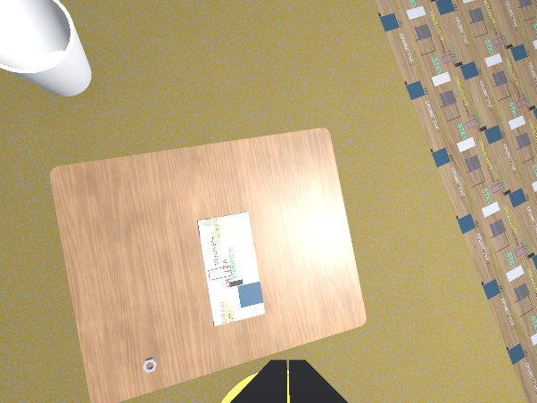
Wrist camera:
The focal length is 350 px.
In the tool frame, the up-or-down offset from the tool line to the cup is 7.4 inches up.
In the left-right direction, the box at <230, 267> is displaced from the claw by 2.5 inches left.
The nut lies to the gripper's left.
Aligning the claw with the point at <141, 390> in the gripper's own frame takes 6.3 inches left and 7.4 inches down.
Seen from the gripper's frame, the fingertips reach the point at <123, 112> by moving 7.4 inches left, 4.7 inches up and 11.8 inches forward.
